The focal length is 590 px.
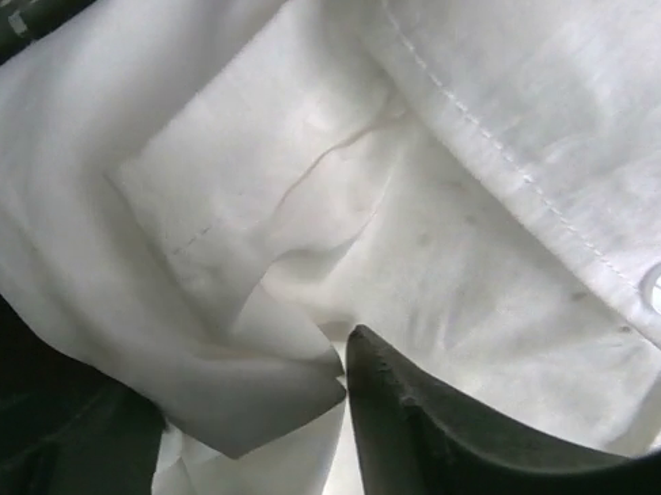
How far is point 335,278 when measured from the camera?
14.4cm

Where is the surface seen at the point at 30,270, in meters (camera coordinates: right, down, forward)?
(-0.054, 0.004, 0.099)

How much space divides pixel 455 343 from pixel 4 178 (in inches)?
4.80

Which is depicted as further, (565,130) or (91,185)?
(565,130)

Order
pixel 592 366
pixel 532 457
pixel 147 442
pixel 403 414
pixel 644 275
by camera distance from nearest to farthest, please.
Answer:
pixel 532 457, pixel 403 414, pixel 147 442, pixel 644 275, pixel 592 366

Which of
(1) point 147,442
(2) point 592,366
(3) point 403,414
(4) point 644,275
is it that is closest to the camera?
(3) point 403,414

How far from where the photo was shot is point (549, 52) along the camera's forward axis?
132mm

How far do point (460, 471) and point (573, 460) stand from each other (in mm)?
13

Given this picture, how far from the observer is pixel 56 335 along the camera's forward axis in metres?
0.106

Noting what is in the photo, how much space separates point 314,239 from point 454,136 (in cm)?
3.9

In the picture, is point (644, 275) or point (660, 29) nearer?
point (660, 29)

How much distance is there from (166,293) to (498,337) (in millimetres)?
101

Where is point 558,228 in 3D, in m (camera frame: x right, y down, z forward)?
(0.057, -0.005, 0.156)

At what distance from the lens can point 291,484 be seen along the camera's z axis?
0.470ft

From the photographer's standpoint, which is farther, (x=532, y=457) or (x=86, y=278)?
(x=86, y=278)

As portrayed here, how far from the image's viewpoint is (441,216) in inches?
5.97

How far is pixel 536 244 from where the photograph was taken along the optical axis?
16.1cm

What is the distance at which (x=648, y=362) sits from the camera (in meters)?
0.206

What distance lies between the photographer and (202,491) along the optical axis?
0.505 feet

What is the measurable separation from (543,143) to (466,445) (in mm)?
90

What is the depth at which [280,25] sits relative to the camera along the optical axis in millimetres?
112

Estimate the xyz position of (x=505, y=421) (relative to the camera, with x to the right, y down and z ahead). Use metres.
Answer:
(0.026, 0.026, 0.091)

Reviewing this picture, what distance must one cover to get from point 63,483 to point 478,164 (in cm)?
10.9
